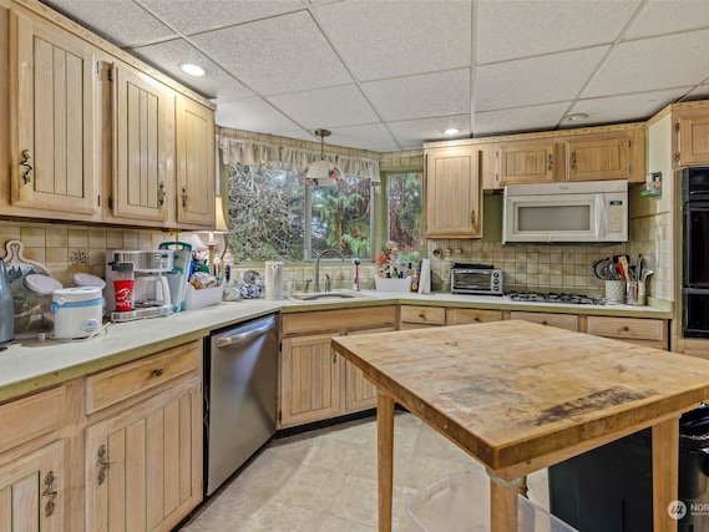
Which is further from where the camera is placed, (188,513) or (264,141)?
(264,141)

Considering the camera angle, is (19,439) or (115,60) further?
(115,60)

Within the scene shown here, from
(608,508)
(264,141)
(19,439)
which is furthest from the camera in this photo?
(264,141)

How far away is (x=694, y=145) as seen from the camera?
2200 mm

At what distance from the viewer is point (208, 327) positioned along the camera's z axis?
1.76 m

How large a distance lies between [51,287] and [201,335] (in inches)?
24.6

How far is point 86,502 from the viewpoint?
1206mm

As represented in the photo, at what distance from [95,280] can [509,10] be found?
221 centimetres

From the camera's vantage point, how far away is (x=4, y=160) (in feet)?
4.31

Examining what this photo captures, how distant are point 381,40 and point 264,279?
1.86 metres

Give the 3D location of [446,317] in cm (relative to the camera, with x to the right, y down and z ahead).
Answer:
(70, 39, 274)

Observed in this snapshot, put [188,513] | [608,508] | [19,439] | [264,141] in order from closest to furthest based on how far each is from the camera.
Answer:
[19,439]
[608,508]
[188,513]
[264,141]

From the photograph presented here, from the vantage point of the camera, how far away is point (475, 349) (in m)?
1.25

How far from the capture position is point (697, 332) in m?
2.19

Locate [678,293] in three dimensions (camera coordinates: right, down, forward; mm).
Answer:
(2038, 172, 2232)

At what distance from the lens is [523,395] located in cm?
84

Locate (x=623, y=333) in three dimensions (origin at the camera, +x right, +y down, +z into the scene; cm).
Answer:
(178, 45, 236)

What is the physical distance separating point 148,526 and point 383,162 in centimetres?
313

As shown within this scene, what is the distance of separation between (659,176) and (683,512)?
2115mm

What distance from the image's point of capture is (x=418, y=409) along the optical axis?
0.86m

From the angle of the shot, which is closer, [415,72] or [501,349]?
[501,349]

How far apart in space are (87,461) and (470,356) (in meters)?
1.31

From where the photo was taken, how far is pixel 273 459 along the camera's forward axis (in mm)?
2252
